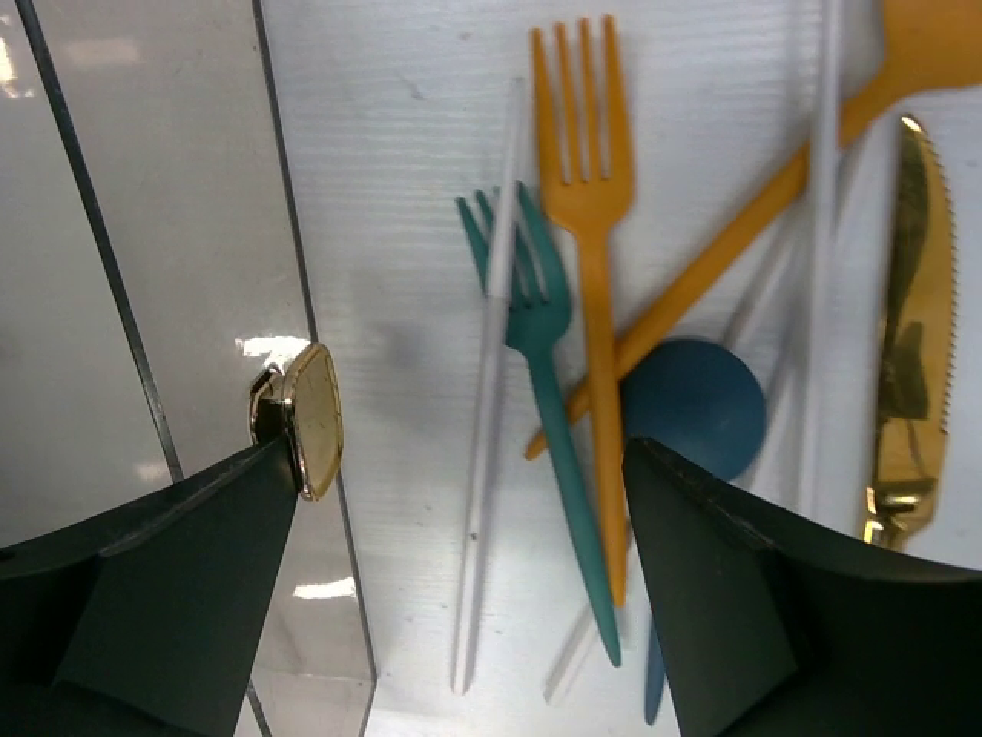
Query: Reading the image from its top edge downward, does the orange fork at 589,232 come before the blue spoon at 694,406?
Result: yes
Query: In Hebrew reading order, which of the orange spoon at 752,215 or the gold knife at 915,307 would be read first?
Result: the gold knife
Query: To slide the orange fork at 589,232 away from the gold knife at 915,307, which way do I push it, right or left, from the camera's view?
Result: left
Query: Looking at this photo's reflection in a mirror, which side of the picture is the blue spoon at 694,406 on, left or right?
Result: left
Query: In the picture, if the blue spoon at 694,406 slid a little to the left, would the sideways gap between the blue spoon at 694,406 and the pale chopstick at 485,462 widen?
Result: no
Query: Suppose this picture is shown in an ordinary, unmirrored preview. Does the pale chopstick at 485,462 appear on the left or right side of the orange spoon at 752,215?
Result: left
